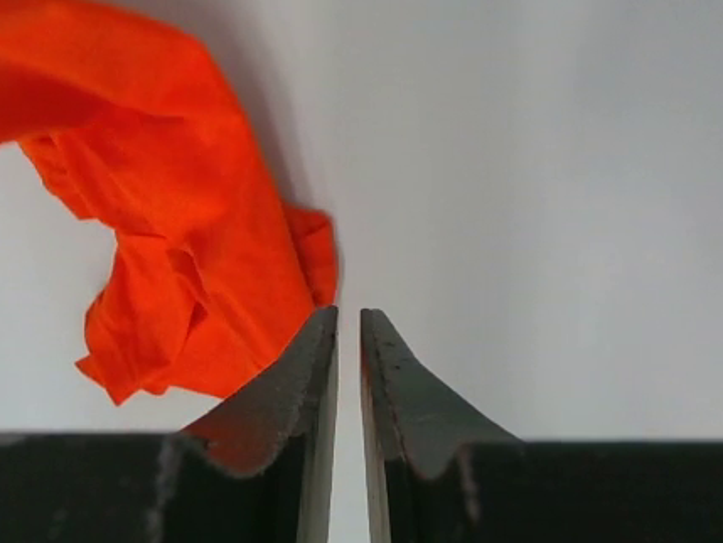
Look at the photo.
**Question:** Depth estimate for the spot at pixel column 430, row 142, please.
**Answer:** Somewhere near 34.3 cm.

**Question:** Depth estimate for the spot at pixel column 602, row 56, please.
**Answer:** Somewhere near 30.3 cm.

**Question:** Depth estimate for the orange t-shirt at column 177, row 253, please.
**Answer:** Somewhere near 40.0 cm.

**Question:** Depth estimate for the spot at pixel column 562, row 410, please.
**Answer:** Somewhere near 35.7 cm.

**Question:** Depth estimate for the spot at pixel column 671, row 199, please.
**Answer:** Somewhere near 31.0 cm.

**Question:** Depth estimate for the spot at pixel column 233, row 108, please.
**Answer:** Somewhere near 35.3 cm.

